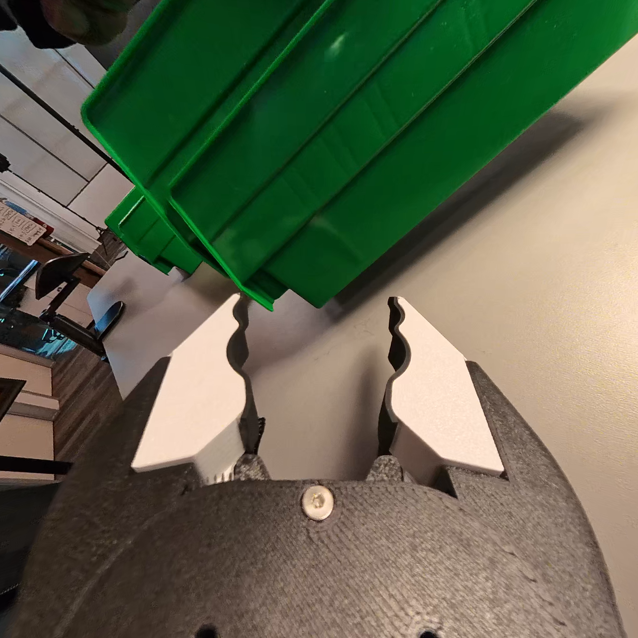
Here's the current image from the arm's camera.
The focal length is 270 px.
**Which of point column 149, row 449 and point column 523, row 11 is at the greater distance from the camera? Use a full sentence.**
In this photo, of point column 149, row 449 and point column 523, row 11, the more distant one is point column 523, row 11.

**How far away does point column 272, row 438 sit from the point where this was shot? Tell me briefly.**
Point column 272, row 438 sits 7.2 inches from the camera.

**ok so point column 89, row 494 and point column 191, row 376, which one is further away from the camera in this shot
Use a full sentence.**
Measured from the camera, the farther of point column 89, row 494 and point column 191, row 376 is point column 191, row 376.

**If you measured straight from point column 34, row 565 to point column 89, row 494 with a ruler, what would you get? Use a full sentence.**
Measured in 3D, the distance from point column 34, row 565 to point column 89, row 494 is 0.4 inches.

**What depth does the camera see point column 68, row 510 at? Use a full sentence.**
Point column 68, row 510 appears at a camera distance of 2.0 inches.

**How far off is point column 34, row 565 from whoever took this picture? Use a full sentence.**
In this image, the depth of point column 34, row 565 is roughly 1.8 inches.

